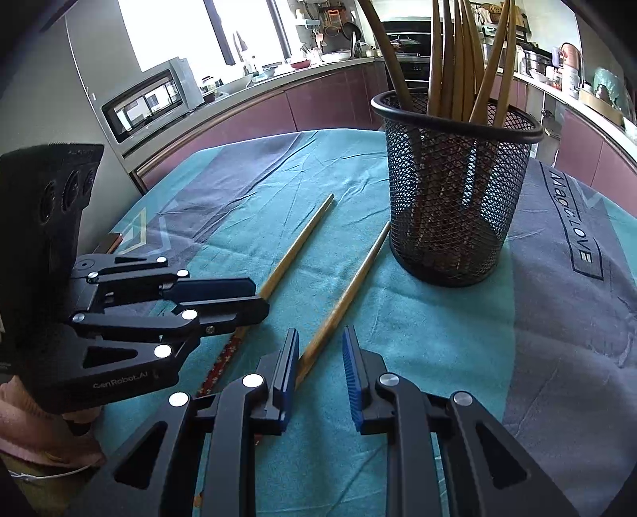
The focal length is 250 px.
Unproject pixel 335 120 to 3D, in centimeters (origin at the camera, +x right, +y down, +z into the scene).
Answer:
(9.4, -93.5, 126.5)

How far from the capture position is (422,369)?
105 millimetres

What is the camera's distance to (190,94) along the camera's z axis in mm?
613

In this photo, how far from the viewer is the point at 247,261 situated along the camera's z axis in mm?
181

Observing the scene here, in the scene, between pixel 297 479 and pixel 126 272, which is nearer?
pixel 297 479

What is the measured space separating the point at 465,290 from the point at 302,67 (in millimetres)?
1836

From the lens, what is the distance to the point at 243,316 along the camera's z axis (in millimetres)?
130

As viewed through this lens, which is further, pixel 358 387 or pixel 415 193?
pixel 415 193

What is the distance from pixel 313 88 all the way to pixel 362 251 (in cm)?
125.1

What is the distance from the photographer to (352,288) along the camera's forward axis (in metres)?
0.14

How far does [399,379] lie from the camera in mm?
76

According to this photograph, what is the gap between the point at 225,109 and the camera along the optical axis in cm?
62.7

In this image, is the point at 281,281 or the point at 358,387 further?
the point at 281,281

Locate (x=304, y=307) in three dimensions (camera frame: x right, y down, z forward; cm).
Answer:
(-0.9, 1.9, 14.5)

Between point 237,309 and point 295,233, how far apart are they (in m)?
0.08

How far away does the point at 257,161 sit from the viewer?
12.01 inches

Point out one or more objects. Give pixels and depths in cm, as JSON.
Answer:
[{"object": "holder", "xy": [454, 207], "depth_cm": 9.5}]

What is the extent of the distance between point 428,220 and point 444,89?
87 mm
